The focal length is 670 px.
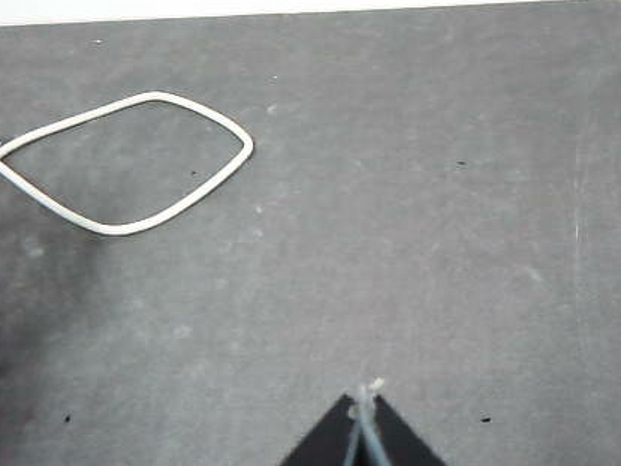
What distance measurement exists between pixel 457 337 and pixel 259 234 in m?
0.17

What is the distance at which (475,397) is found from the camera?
38.3cm

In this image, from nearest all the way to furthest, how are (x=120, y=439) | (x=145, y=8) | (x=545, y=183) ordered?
(x=120, y=439) < (x=545, y=183) < (x=145, y=8)

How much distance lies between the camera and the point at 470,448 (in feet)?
1.18

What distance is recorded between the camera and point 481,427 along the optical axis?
0.37 metres

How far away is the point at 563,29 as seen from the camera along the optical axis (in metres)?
0.69

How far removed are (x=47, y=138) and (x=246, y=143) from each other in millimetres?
181

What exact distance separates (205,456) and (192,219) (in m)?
0.20

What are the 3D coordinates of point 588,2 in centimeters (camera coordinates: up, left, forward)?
(24.8, -30.0, 72.3)

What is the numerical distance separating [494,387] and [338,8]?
0.51 meters

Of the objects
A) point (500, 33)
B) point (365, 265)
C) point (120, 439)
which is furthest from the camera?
point (500, 33)

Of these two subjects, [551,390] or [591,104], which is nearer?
[551,390]

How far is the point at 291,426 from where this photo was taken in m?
0.39

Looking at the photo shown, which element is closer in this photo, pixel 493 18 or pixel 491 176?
pixel 491 176

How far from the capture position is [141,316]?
46.1 cm

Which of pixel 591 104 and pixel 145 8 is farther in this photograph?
pixel 145 8

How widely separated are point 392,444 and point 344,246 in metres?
0.39

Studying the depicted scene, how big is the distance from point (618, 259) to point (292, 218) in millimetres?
238

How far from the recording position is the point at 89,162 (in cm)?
59.9

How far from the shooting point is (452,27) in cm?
71.2

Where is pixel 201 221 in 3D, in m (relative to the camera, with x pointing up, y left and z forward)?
(0.009, 0.083, 0.527)

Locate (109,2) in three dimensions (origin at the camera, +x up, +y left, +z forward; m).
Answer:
(0.251, 0.217, 0.785)

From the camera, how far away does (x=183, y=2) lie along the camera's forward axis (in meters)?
0.78
